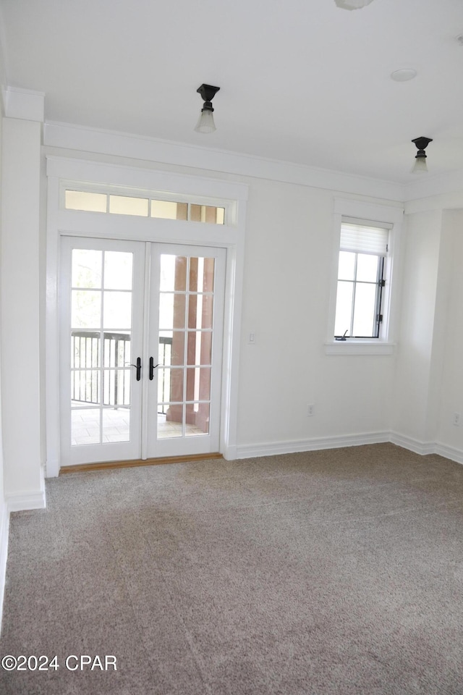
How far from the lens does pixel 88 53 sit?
103 inches

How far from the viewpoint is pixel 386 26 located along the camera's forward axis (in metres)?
2.24

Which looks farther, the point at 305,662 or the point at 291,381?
the point at 291,381

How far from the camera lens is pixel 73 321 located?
13.2 feet

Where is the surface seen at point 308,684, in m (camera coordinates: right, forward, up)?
(0.31, 1.93, -1.36)

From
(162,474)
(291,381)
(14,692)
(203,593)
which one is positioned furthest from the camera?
(291,381)

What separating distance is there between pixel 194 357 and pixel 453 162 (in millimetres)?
2929

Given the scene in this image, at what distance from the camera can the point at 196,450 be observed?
4.58 metres

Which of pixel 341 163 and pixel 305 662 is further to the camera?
pixel 341 163

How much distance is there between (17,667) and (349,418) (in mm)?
3906

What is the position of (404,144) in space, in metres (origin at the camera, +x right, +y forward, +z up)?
(1.38, 3.84, 1.63)

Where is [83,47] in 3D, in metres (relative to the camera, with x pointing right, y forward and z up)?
(-0.79, 2.56, 1.61)

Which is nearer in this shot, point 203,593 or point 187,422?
point 203,593

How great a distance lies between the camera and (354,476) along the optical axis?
14.0 feet

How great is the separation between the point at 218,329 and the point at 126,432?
126 cm

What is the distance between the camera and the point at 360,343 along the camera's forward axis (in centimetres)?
508

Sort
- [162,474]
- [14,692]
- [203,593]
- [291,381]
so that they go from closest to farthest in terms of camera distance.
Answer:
[14,692] < [203,593] < [162,474] < [291,381]

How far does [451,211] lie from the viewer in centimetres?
483

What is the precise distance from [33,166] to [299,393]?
3.10 metres

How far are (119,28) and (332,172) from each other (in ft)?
9.15

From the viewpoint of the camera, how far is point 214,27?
232cm

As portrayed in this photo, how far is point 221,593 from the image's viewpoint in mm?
2502

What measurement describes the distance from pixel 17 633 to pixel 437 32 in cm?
338
